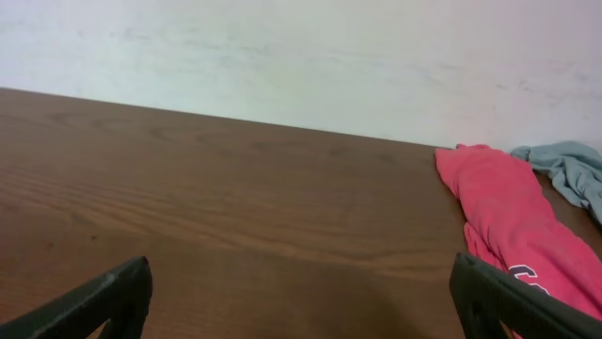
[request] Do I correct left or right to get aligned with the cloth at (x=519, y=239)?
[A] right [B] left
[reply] A
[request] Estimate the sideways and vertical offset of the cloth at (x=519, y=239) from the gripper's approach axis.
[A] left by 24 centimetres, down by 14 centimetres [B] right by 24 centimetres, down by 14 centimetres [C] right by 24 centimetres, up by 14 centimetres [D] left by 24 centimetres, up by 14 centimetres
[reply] B
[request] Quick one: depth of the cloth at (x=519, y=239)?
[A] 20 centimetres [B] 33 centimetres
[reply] B
